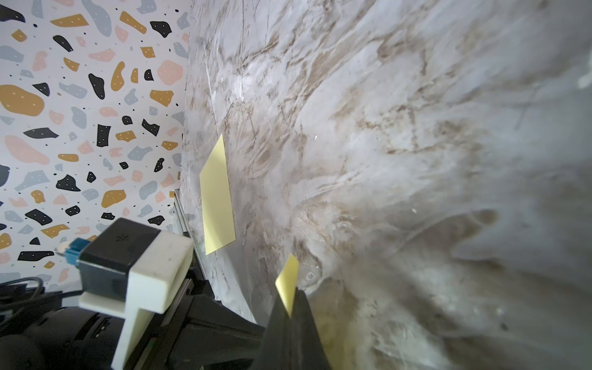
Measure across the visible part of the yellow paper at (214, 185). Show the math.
Actual size: about 14.5 cm
Endpoints: (212, 149), (220, 247)
Apparent size = sqrt((220 - 212)^2 + (247 - 149)^2) = 98 px
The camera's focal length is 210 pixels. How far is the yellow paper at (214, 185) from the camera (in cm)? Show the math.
Depth = focal length * actual size / apparent size = 210 * 14.5 / 98 = 31.1 cm
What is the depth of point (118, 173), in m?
0.564
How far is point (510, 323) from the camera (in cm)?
6.9
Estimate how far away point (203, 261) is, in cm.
38.2
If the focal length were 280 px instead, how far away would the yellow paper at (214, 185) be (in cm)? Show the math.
Depth = focal length * actual size / apparent size = 280 * 14.5 / 98 = 41.4 cm
